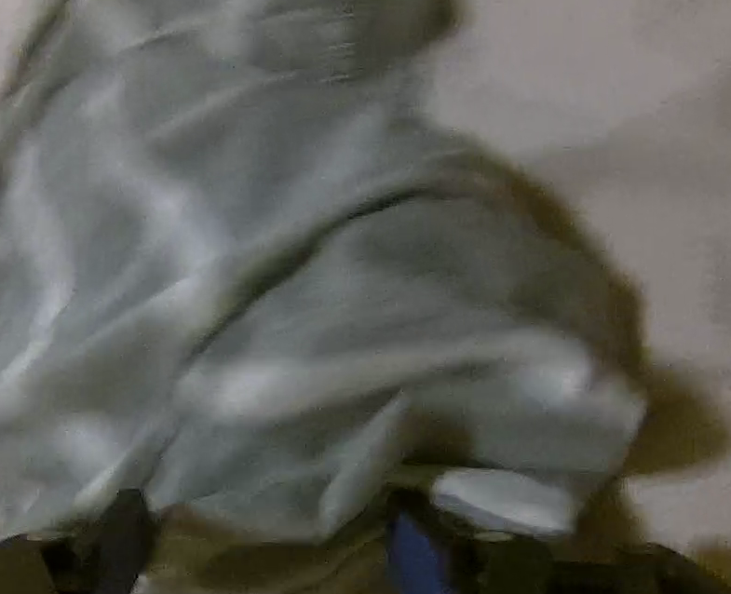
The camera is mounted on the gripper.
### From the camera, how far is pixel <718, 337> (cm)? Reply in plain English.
The distance from the camera to pixel <718, 337> is 14.3 centimeters.

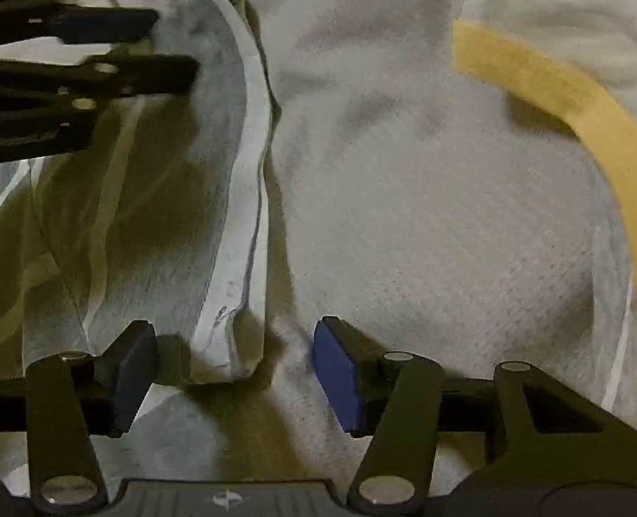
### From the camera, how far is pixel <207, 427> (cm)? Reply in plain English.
The distance from the camera to pixel <207, 427> is 16.8 centimeters.

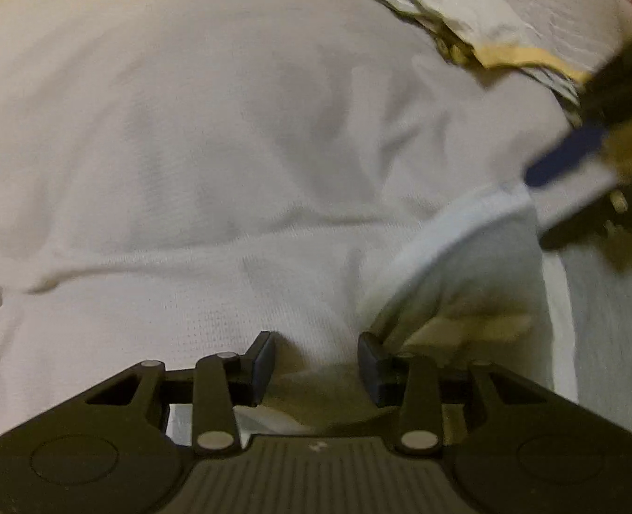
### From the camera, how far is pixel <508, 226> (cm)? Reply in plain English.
The distance from the camera to pixel <508, 226> is 14.6 centimeters.

